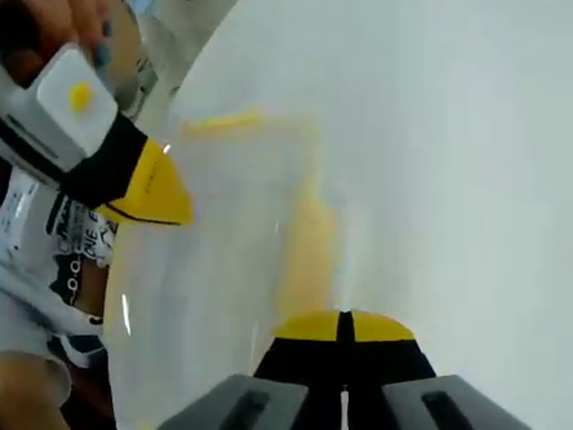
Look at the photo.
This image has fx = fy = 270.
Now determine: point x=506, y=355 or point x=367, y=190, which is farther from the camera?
point x=367, y=190
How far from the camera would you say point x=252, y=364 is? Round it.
0.18 m
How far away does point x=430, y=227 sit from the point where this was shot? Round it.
0.16 m
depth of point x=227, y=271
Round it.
0.21 m
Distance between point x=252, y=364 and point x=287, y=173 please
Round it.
0.15 m
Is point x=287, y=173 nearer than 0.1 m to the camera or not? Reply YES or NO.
NO
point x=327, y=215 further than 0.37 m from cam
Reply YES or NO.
NO
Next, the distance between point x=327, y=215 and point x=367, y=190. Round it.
0.03 m
